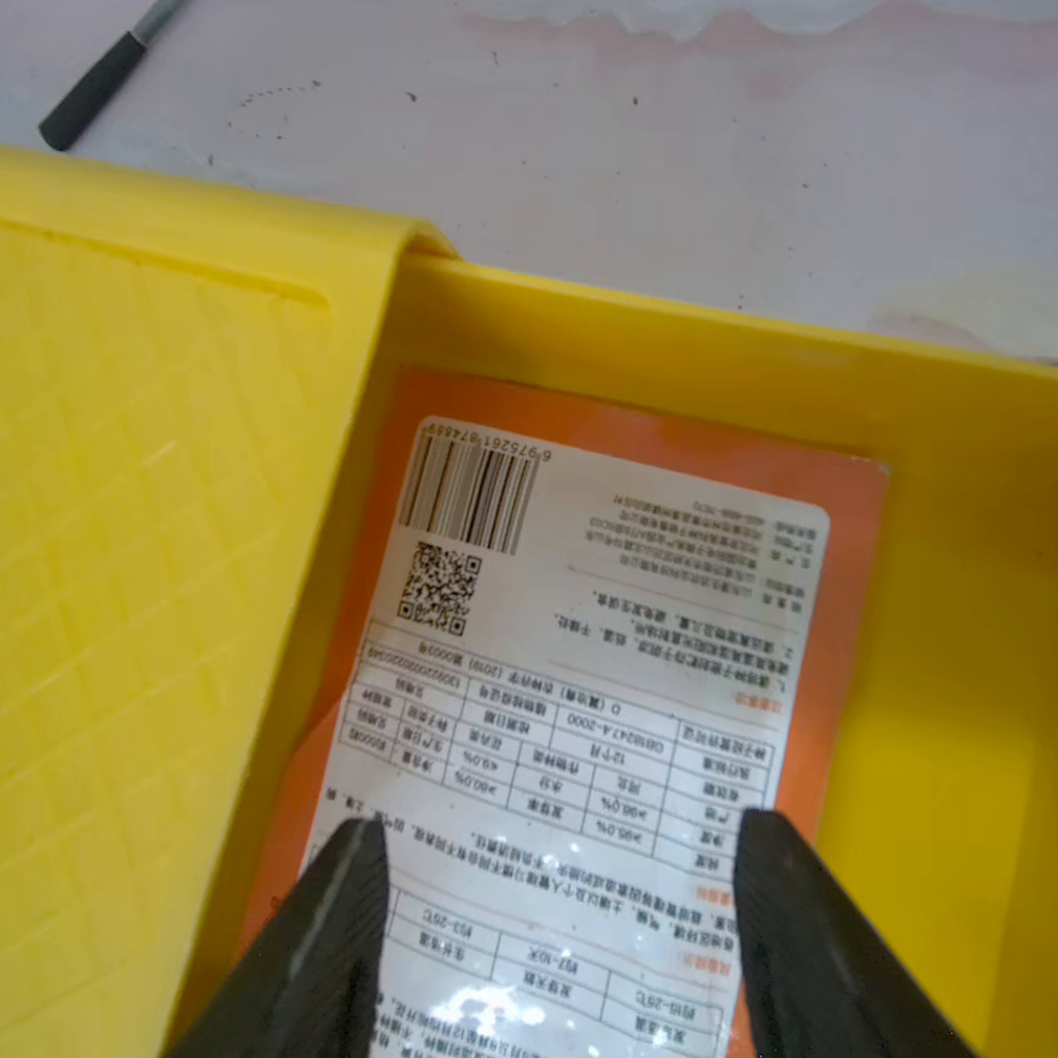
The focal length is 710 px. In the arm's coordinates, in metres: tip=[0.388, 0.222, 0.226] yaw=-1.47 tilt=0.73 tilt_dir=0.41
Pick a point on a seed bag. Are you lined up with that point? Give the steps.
Seed bag: pixel (592, 706)
Spot straight below the gripper: (620, 780)
Gap right in the picture: about -0.005 m
Gap up in the picture: about 0.013 m
Picture right, in the arm's axes = (cos(yaw), sin(yaw)) = (cos(-1.47), sin(-1.47)) = (0.101, -0.995)
Picture up, in the arm's axes = (-sin(yaw), cos(yaw)) = (0.995, 0.101)
Move = gap right * picture right + gap up * picture up = -0.005 * (0.101, -0.995) + 0.013 * (0.995, 0.101) = (0.012, 0.006) m
Target = tip + move = (0.388, 0.222) + (0.012, 0.006) = (0.400, 0.228) m
Length of the move = sqrt(0.012^2 + 0.006^2) = 0.013 m
Lined up (within 0.02 m)? 0.013 < 0.02, so yes
